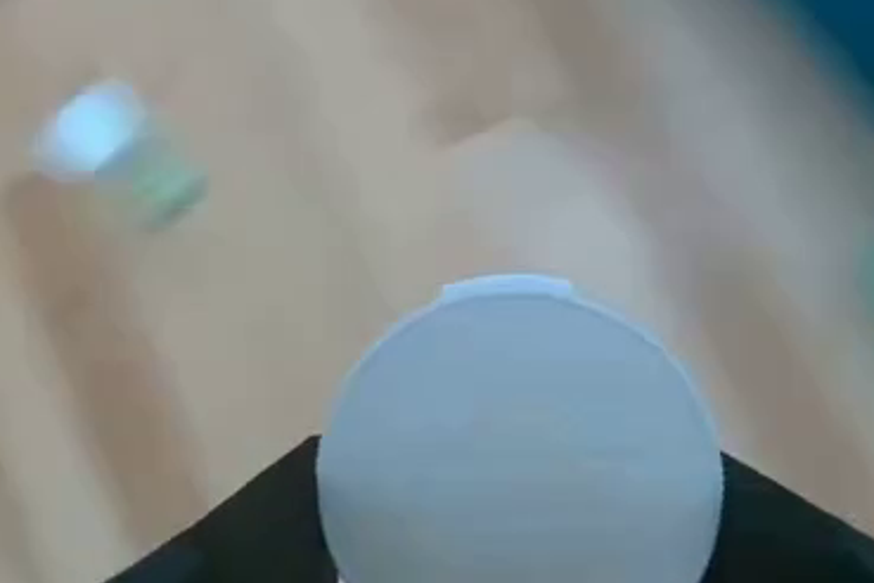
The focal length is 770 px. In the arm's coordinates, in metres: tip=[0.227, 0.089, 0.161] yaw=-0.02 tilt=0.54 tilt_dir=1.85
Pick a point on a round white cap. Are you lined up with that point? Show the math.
Round white cap: at (517, 475)
Where the gripper would land: (484, 464)
Error right in the picture ≈ 0.005 m
Error up in the picture ≈ 0.000 m
Picture right, in the arm's axes = (cos(yaw), sin(yaw)) = (cos(-0.02), sin(-0.02)) = (1.000, -0.020)
Picture up, in the arm's axes = (-sin(yaw), cos(yaw)) = (0.020, 1.000)
Move = error right × picture right + error up × picture up = 0.005 × (1.000, -0.020) + 0.000 × (0.020, 1.000) = (0.005, 0.000) m
Target = tip + move = (0.227, 0.089) + (0.005, 0.000) = (0.232, 0.089) m
Distance to move = √(0.005² + 0.000²) = 0.005 m
Lined up (within 0.02 m)? 0.005 < 0.02, so yes
